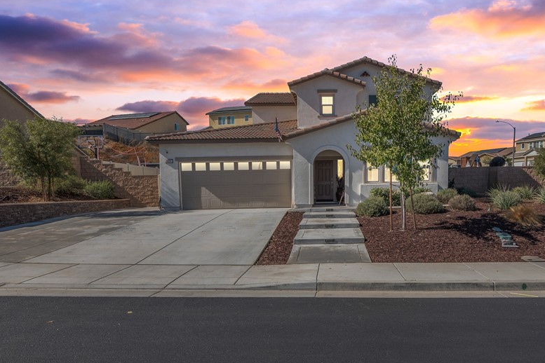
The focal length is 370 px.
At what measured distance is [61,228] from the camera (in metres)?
14.1

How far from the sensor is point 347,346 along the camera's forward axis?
15.5ft

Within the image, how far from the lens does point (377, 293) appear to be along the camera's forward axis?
6749mm

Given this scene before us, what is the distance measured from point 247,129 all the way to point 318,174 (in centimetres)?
464

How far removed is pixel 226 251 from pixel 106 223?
23.7ft

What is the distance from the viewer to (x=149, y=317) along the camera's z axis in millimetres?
5963

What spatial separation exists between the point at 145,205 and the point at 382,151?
15931 millimetres

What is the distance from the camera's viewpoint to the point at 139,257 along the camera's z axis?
9.76m

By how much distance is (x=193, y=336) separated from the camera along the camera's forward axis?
17.1 feet

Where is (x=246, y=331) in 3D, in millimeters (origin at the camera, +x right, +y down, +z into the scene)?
(-348, 2119, 5334)

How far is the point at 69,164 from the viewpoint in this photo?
18.1 metres

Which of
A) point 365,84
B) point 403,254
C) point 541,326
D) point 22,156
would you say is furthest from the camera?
point 365,84

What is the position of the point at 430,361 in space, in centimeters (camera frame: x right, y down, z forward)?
(188, 212, 428)

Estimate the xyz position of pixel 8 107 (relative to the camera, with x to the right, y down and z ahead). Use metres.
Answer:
(-18.00, -5.14, 26.72)

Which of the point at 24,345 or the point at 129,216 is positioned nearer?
the point at 24,345

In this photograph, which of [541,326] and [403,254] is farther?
[403,254]

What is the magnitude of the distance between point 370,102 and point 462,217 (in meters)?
10.8

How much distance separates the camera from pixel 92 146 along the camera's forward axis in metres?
41.6

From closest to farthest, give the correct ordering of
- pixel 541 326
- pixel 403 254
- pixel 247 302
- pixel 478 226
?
pixel 541 326, pixel 247 302, pixel 403 254, pixel 478 226

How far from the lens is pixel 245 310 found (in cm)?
613

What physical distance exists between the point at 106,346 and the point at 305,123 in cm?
1673

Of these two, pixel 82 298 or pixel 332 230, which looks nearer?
pixel 82 298

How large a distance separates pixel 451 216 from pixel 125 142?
148 feet
